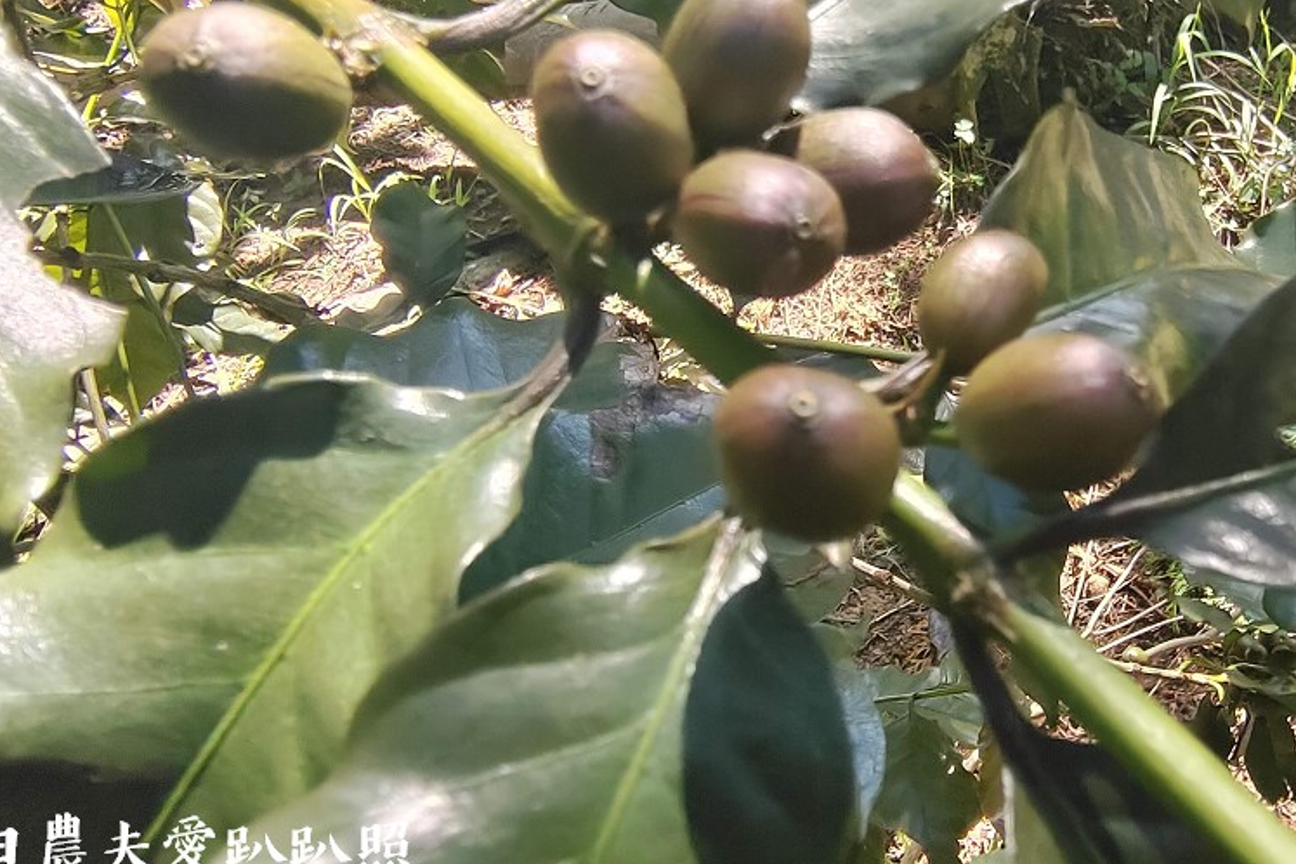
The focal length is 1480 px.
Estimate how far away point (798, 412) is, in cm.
9.5
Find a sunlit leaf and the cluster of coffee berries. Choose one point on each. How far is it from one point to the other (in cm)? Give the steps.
Sunlit leaf: at (219, 590), depth ≈ 10.9 cm
Cluster of coffee berries: at (727, 141), depth ≈ 11.5 cm
Difference in the image plane ≈ 5.0 cm
Depth difference = 11.5 - 10.9 = 0.6 cm
Total distance = √(difference in the image plane² + depth difference²) = √(5.0² + 0.6²) = 5.0 cm
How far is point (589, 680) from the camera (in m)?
0.10
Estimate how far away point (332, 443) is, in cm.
11.4
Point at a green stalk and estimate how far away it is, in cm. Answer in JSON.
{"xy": [637, 287], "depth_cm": 11.3}
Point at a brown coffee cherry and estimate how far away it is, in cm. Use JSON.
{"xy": [245, 84], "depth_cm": 10.9}
